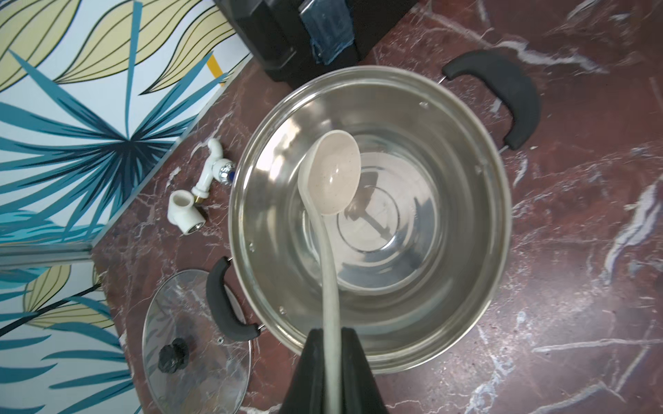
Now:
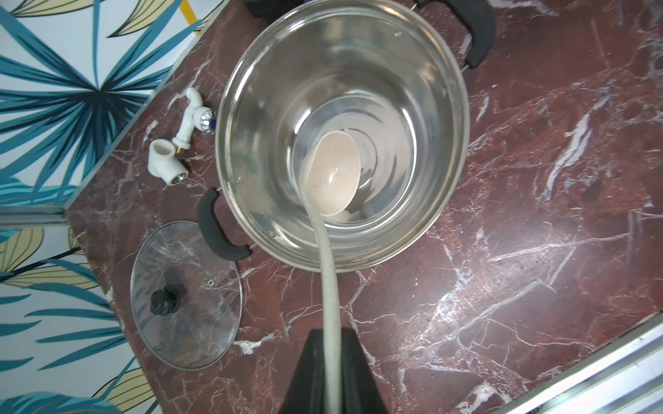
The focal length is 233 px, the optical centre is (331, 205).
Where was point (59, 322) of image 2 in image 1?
[73, 365]
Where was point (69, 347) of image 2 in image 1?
[80, 393]
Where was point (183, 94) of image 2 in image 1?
[205, 144]
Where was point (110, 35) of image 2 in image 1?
[141, 93]
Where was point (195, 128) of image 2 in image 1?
[214, 179]
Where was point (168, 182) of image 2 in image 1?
[185, 232]
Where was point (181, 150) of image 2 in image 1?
[199, 200]
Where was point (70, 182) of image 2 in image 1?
[99, 221]
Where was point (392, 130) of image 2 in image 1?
[416, 191]
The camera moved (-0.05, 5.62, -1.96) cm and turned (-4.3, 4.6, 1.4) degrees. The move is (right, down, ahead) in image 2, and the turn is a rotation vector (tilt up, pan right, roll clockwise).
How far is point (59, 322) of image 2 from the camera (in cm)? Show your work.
Match in image 1: (73, 365)
Lens distortion: small, but non-square pixels can throw off triangulation
Depth ≈ 43.9 cm
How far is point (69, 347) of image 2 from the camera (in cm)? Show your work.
Match in image 1: (80, 393)
Lens distortion: small, but non-square pixels can throw off triangulation
Depth ≈ 42.9 cm
